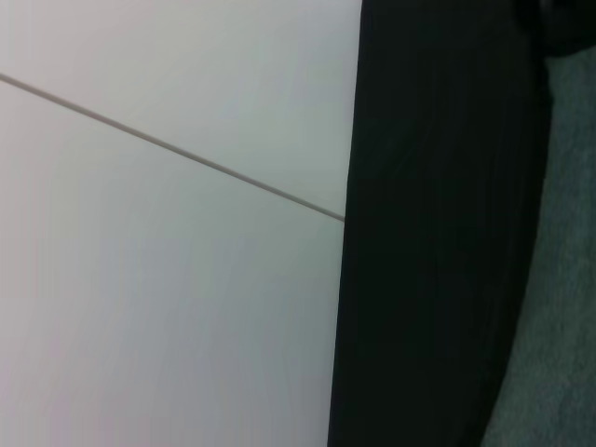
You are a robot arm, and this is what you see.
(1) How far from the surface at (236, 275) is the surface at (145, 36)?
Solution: It comes to 23.3 centimetres.
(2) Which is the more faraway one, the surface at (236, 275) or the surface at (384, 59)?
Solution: The surface at (384, 59) is deeper.
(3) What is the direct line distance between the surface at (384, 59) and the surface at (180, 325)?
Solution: My estimate is 33.7 centimetres.
